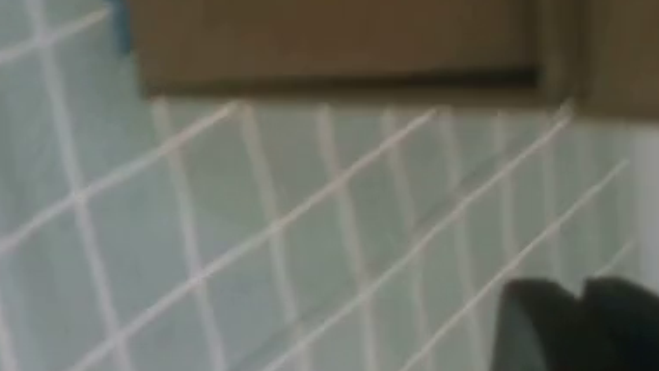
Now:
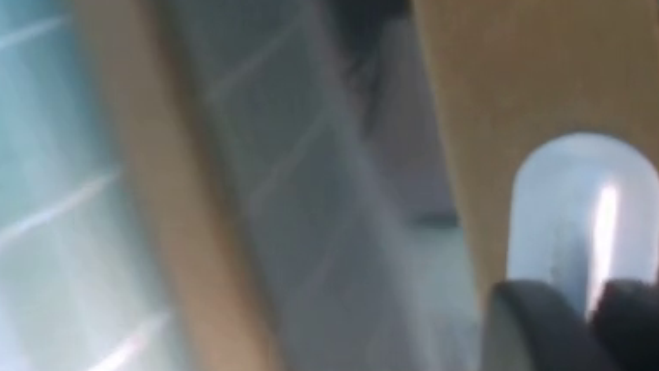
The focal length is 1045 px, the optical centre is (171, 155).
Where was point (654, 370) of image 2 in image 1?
on the gripper
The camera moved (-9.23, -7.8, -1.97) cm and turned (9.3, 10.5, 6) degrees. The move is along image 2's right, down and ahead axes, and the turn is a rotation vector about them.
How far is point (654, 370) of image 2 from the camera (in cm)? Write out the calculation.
Same point in image 1: it moves with the camera, so can't triangulate
Depth by eye ≈ 8.6 cm
